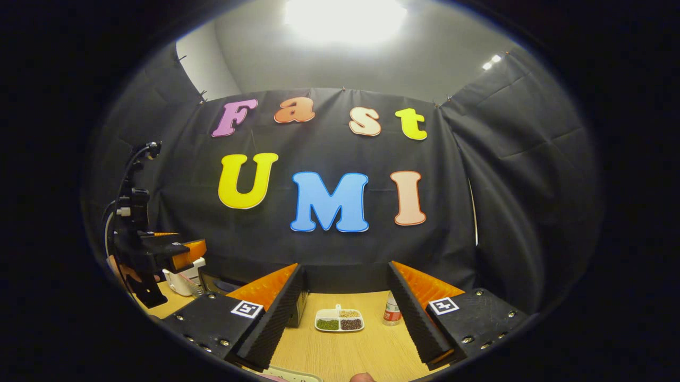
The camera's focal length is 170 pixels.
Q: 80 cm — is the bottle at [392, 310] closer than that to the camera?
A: Yes
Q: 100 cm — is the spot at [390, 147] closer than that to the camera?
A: Yes
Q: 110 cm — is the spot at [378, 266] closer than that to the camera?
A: Yes
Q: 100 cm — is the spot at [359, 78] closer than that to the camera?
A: No
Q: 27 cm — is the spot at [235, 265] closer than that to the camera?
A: No
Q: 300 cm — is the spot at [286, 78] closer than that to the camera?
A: Yes
